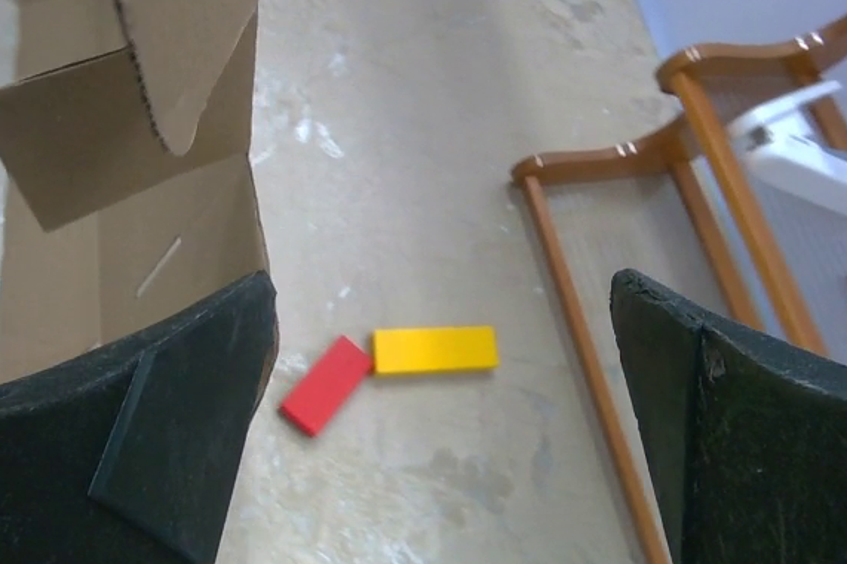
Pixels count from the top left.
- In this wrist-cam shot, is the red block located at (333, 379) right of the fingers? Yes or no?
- No
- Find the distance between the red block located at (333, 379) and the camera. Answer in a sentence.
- It's 0.360 meters away.
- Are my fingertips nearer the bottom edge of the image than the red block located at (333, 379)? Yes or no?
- No.
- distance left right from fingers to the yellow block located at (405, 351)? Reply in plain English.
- Roughly 0.021 meters to the left for the yellow block located at (405, 351).
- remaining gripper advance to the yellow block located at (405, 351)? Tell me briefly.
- About 0.094 meters along the axis.
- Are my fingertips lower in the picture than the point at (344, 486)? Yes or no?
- No.
